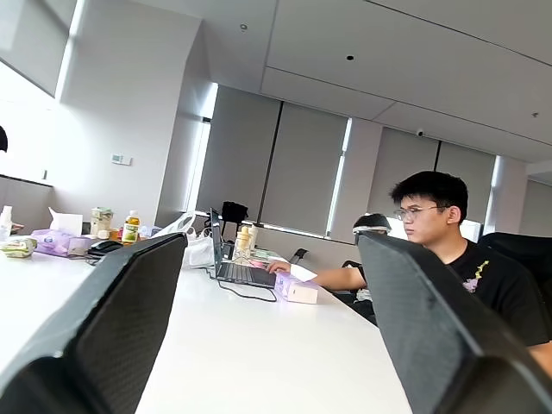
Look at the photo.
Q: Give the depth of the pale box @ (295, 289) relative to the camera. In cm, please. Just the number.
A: 74.5
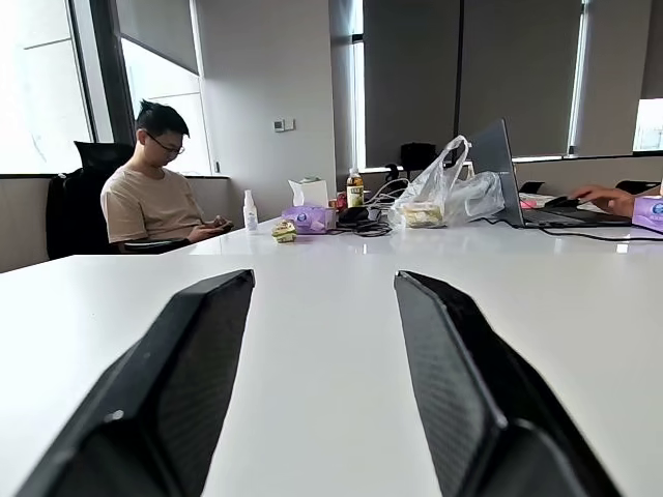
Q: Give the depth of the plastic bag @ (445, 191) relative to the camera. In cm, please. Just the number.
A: 78.7
